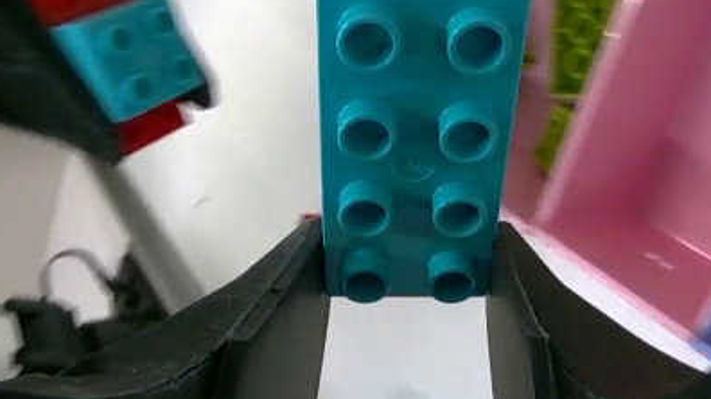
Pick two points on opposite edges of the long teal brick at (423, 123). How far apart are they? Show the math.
Physical size ≈ 3.2 cm
Edges: (320, 120), (512, 127)
Size in the image = sqrt((512 - 320)^2 + (127 - 120)^2) = 192 px
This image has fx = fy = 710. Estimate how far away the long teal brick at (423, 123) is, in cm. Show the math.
Distance from the camera = focal length * physical size / size in the image = 710 * 3.2 / 192 = 11.8 cm
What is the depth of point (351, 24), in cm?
10.3
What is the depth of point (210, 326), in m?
0.088
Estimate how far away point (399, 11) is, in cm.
10.6
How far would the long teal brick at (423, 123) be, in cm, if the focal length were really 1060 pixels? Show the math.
Distance from the camera = focal length * physical size / size in the image = 1060 * 3.2 / 192 = 17.7 cm
